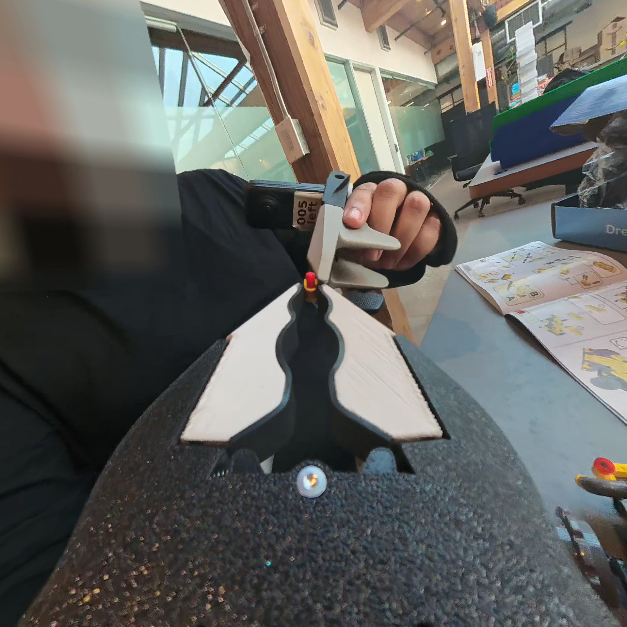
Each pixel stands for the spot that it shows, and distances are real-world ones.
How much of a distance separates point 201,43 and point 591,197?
3644 millimetres

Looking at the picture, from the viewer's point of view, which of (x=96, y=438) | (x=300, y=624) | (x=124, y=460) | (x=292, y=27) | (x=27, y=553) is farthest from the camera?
(x=292, y=27)

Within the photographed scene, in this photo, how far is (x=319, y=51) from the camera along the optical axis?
0.850 metres

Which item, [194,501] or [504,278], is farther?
[504,278]

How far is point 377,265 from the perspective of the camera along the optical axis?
0.234 meters

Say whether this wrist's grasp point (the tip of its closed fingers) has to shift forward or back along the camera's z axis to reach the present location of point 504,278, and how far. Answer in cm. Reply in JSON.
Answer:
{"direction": "forward", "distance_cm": 22.0}

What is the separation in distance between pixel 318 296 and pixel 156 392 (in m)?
0.234

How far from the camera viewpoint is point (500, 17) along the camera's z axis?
182.24 inches

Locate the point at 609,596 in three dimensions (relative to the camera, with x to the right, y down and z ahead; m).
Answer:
(0.121, 0.116, 0.108)

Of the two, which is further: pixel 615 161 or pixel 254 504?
pixel 615 161

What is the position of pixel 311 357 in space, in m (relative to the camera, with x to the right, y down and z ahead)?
(-0.003, 0.057, 0.345)

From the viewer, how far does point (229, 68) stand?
300.6cm

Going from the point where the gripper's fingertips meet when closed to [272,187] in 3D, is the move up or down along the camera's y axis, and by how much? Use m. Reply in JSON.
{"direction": "up", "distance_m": 0.107}

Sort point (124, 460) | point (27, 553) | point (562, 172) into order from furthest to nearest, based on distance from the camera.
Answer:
point (562, 172), point (27, 553), point (124, 460)

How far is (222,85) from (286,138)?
3.159 m

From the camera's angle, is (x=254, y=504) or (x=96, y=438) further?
(x=96, y=438)

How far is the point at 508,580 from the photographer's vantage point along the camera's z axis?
4.0 cm

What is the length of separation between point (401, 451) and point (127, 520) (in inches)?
2.25

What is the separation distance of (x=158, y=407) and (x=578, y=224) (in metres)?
0.542

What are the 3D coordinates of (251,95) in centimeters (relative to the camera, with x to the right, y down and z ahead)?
(-75.4, -264.2, 318.8)

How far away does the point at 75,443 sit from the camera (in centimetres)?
26.1

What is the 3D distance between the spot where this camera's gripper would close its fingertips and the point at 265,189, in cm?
15.1

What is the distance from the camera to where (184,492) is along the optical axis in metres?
0.050

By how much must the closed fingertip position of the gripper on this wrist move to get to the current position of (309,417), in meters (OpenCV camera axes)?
(-0.005, 0.137, 0.158)

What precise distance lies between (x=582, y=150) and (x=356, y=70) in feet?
15.985

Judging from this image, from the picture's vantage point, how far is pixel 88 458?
0.879ft

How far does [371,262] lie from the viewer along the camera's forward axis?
235 mm
